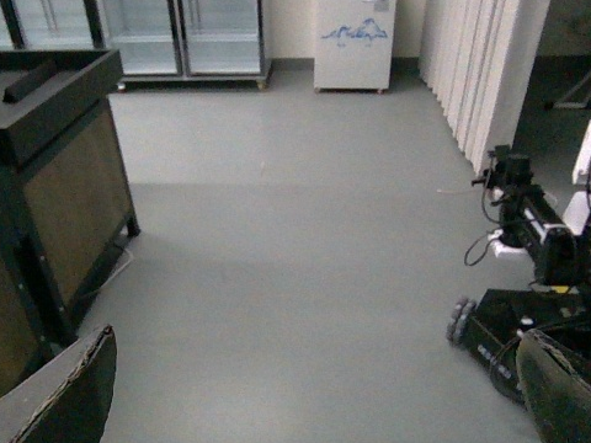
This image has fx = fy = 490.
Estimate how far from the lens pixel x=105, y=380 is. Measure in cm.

9.2

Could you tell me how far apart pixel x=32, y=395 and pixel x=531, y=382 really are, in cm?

9.1

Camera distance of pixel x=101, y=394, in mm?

90

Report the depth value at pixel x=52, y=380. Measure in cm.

7.7

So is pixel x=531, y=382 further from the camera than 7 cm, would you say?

yes

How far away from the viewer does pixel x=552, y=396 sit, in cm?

9.0

